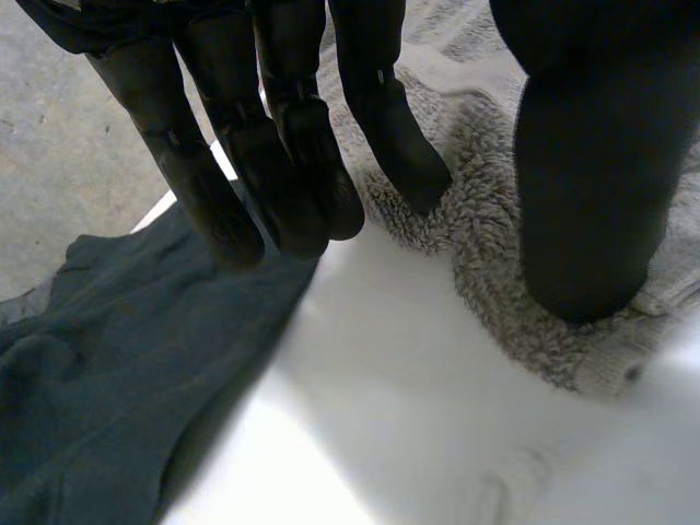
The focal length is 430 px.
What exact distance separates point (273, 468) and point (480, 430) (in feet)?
0.206

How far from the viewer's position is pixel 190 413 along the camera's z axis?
0.145m

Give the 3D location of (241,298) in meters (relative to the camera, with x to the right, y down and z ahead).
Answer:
(-0.050, 0.015, 0.196)

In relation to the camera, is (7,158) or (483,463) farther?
(7,158)

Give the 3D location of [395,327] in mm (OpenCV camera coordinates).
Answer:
(13, 19, 131)

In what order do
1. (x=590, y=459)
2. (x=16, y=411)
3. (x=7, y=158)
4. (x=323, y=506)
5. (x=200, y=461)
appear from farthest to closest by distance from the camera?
1. (x=7, y=158)
2. (x=16, y=411)
3. (x=200, y=461)
4. (x=323, y=506)
5. (x=590, y=459)

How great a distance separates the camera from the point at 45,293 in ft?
1.539

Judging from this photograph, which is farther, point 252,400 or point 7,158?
point 7,158

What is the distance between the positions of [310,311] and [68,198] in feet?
1.604

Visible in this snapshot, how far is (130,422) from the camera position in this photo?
149 millimetres

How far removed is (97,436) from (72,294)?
31.2cm

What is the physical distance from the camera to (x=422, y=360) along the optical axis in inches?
4.59

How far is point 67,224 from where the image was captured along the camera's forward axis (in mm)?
518

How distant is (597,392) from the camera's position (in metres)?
0.086

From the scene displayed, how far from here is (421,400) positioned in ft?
0.357

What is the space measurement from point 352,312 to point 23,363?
18.5cm

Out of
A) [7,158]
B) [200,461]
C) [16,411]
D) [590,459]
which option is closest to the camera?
[590,459]

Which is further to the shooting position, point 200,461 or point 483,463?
point 200,461

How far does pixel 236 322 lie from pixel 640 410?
146 mm

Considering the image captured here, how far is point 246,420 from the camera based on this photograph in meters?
0.141

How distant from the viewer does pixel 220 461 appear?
136 millimetres

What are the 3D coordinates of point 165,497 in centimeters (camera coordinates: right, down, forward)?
(-6.0, 7.5, 13.9)

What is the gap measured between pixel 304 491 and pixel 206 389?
5.7 centimetres
